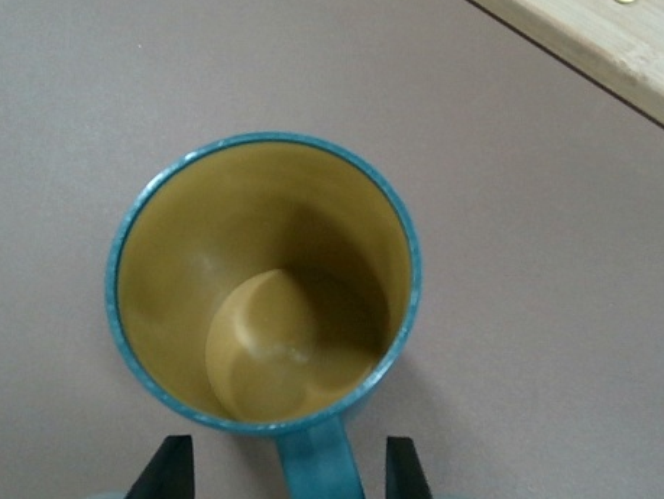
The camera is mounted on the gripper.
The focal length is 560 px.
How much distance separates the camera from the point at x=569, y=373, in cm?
22.7 cm
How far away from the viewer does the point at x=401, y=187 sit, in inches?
10.4 in
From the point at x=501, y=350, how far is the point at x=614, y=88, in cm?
14.7 cm
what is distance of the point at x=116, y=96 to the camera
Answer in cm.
28.9 cm
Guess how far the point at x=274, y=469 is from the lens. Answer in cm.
21.5 cm
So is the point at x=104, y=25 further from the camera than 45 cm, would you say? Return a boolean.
false
